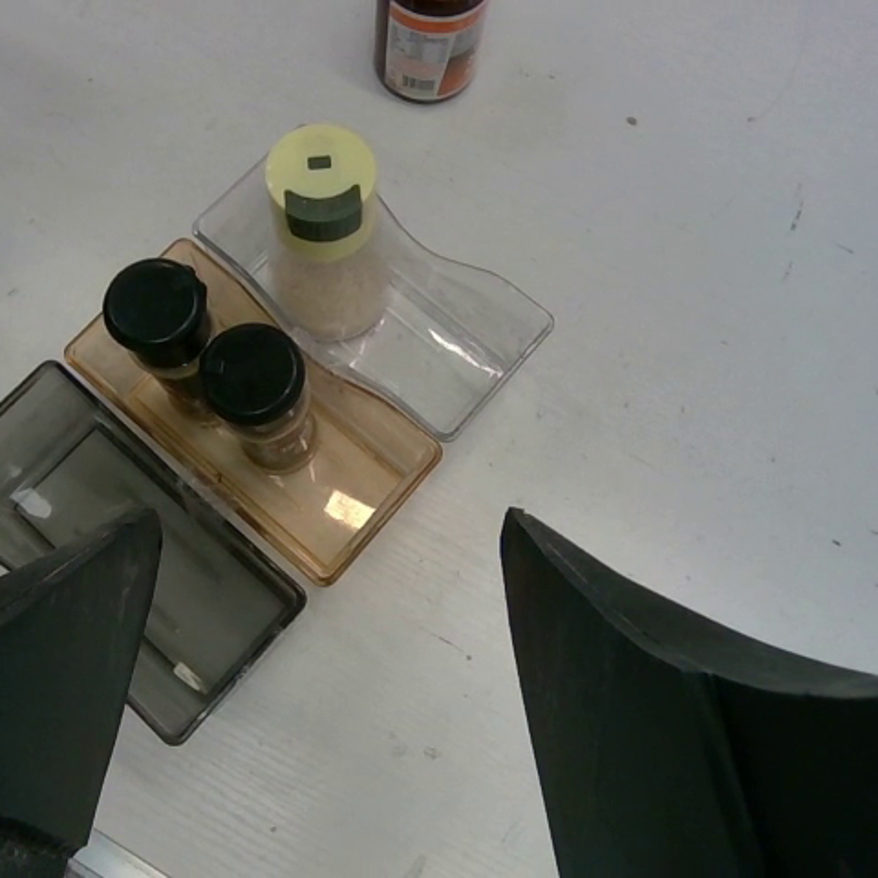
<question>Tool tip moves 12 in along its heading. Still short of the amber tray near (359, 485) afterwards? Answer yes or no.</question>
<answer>no</answer>
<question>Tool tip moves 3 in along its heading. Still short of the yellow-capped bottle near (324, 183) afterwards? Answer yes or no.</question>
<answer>yes</answer>
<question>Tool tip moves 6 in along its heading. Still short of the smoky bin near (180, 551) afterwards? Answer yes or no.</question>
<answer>no</answer>
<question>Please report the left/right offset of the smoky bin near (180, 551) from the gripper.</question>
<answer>Estimate: 8.5 cm left.</answer>
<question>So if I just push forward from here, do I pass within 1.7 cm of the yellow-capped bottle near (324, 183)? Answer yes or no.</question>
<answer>no</answer>
